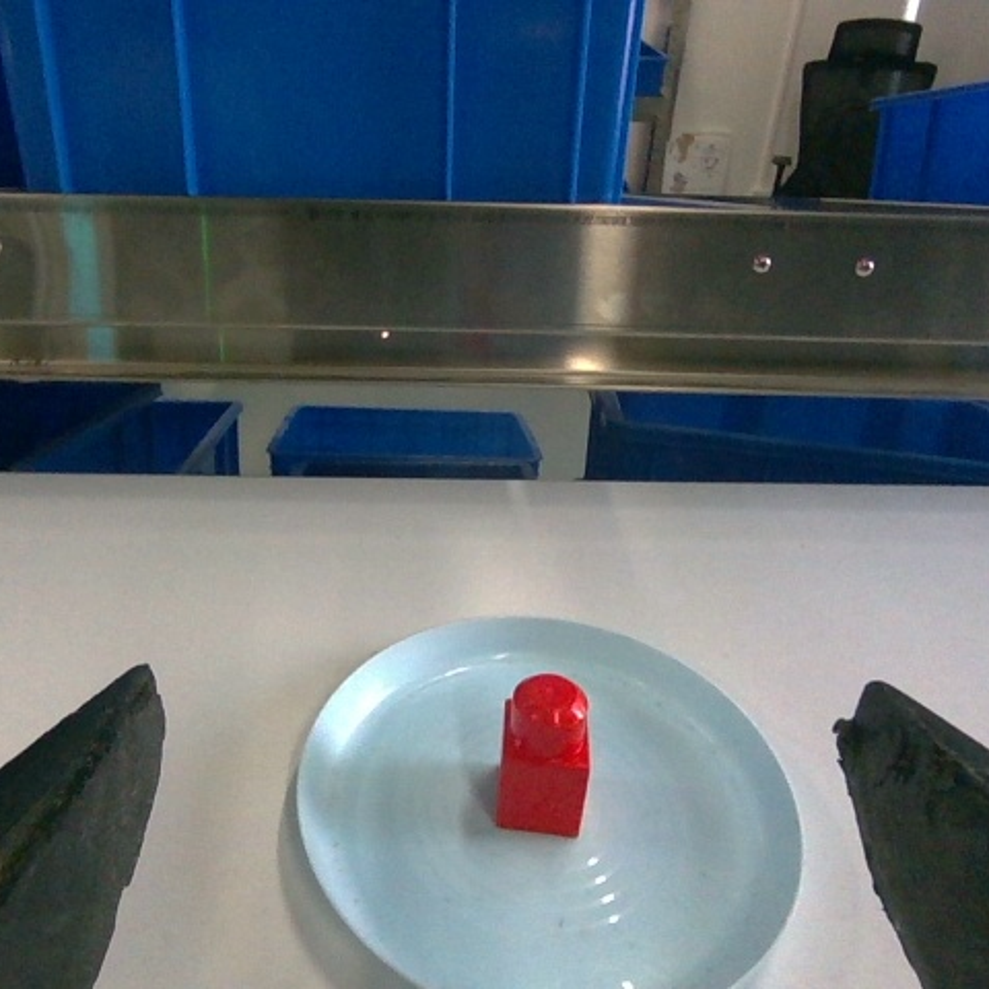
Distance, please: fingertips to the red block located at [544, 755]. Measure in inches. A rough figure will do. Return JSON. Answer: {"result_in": 8}
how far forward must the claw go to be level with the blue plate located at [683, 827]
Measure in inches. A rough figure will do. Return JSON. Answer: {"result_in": 5}
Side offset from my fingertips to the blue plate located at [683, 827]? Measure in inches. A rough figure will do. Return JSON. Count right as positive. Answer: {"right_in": 3}
